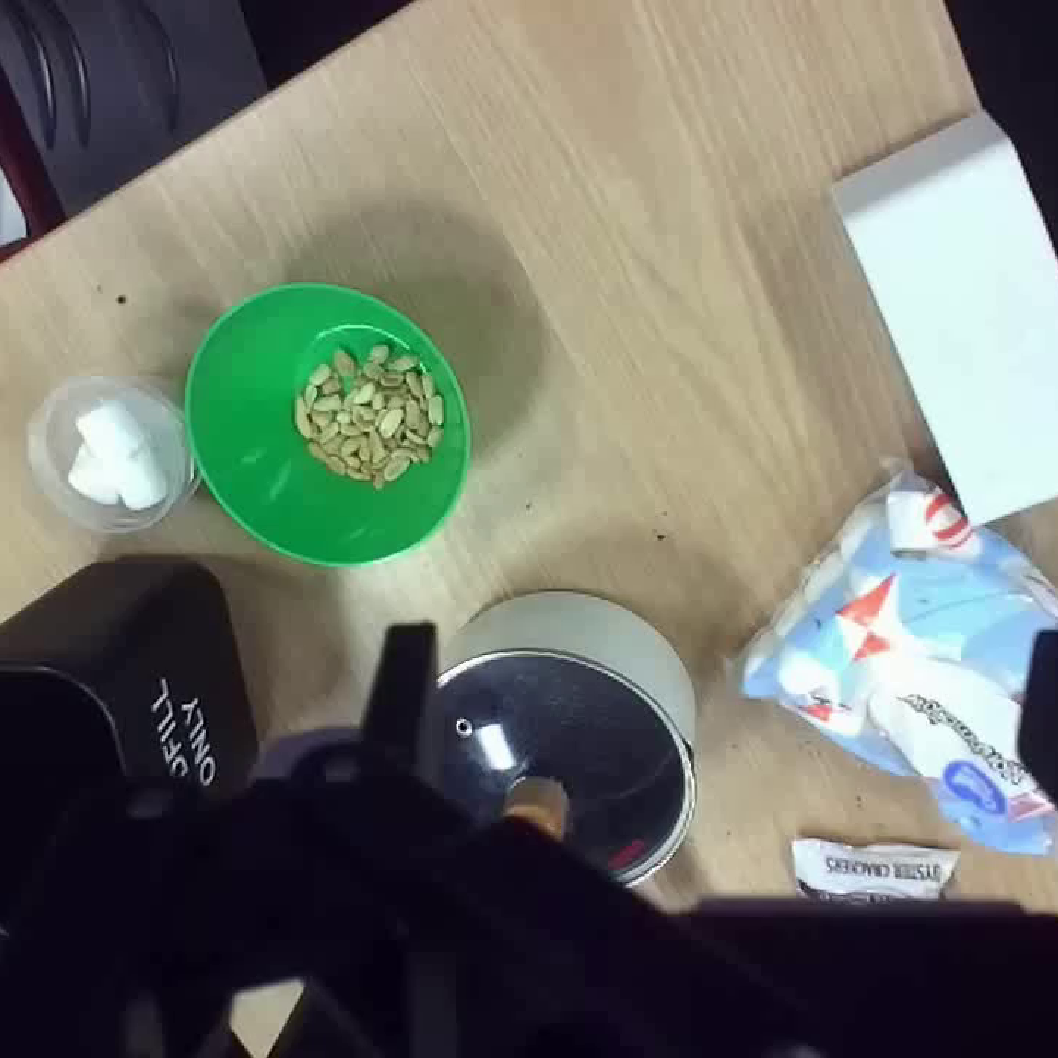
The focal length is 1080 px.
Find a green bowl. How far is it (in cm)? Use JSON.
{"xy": [253, 412], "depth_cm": 61.0}
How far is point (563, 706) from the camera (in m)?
0.605
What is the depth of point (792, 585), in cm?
63.2
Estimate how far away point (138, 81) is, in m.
0.981
